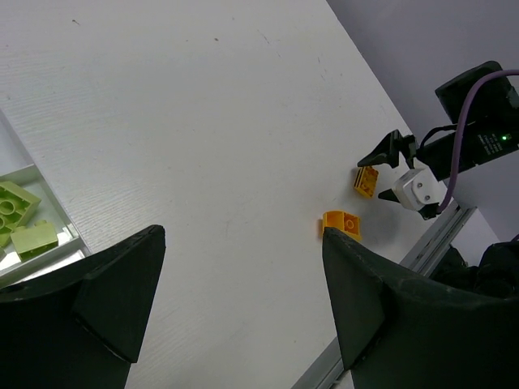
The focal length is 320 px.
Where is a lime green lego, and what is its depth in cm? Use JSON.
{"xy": [31, 242], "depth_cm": 27.1}
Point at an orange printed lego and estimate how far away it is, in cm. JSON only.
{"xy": [365, 185], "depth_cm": 54.9}
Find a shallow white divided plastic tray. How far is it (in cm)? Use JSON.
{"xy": [19, 169], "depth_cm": 28.4}
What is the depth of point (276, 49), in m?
0.588
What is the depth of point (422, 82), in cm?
73.4
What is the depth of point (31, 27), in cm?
37.1
